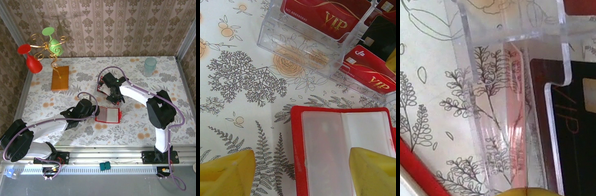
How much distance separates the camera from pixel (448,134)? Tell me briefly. Somewhere near 14.3 centimetres.
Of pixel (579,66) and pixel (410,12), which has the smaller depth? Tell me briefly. Should be pixel (579,66).
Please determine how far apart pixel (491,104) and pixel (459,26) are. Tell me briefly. ~3.6 centimetres
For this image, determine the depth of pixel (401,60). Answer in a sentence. That's 13.2 centimetres.
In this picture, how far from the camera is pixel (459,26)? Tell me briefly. 13.0 centimetres.
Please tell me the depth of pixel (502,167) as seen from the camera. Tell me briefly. Roughly 15.1 centimetres from the viewpoint.
